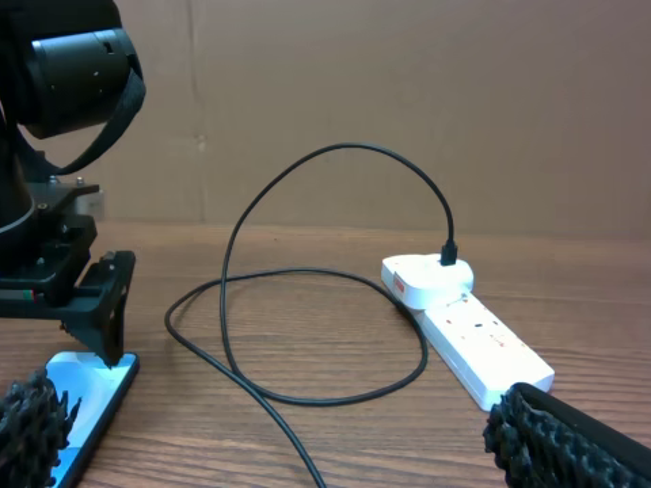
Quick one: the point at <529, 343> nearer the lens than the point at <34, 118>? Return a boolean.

false

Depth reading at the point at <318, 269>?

Around 0.514 m.

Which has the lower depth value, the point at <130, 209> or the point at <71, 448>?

The point at <71, 448>, it seems.

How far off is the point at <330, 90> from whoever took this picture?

Maybe 0.559 m.

